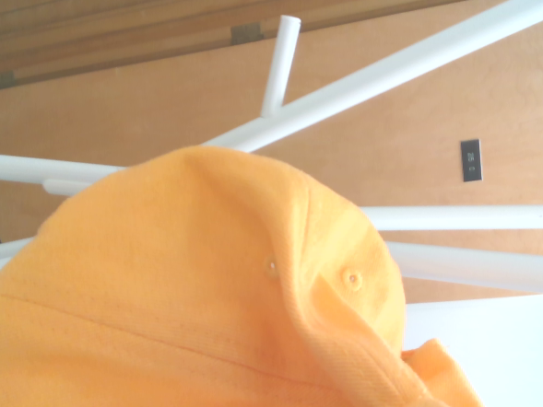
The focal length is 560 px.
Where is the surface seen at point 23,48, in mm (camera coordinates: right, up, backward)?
(-707, 444, -1613)

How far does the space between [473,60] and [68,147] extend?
1175 mm

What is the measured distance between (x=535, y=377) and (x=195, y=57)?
132.7cm

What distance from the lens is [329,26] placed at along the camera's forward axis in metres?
1.485

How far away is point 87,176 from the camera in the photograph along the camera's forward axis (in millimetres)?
390

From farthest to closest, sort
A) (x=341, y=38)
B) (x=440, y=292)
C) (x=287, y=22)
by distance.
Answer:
1. (x=440, y=292)
2. (x=341, y=38)
3. (x=287, y=22)

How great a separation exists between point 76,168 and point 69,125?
1.358 metres

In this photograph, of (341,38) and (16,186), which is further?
(16,186)

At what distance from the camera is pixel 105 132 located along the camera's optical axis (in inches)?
65.03

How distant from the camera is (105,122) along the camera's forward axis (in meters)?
1.640

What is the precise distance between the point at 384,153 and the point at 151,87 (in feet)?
2.277

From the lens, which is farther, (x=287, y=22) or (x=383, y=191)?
(x=383, y=191)

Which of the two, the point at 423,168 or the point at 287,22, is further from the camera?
the point at 423,168

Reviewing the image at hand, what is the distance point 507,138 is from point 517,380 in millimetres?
704

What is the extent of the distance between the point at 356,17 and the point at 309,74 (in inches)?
7.52

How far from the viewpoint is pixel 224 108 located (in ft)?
5.255

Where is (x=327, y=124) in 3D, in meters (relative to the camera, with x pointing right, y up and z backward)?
(0.162, 0.228, -1.608)

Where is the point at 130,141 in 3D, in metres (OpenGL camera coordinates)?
(-0.416, 0.184, -1.658)

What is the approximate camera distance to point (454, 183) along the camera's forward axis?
1609mm

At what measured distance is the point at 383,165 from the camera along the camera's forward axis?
5.324 ft

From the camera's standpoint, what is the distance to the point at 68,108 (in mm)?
1637

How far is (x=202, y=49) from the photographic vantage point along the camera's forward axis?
155.1cm

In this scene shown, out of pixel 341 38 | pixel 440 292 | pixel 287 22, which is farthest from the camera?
pixel 440 292
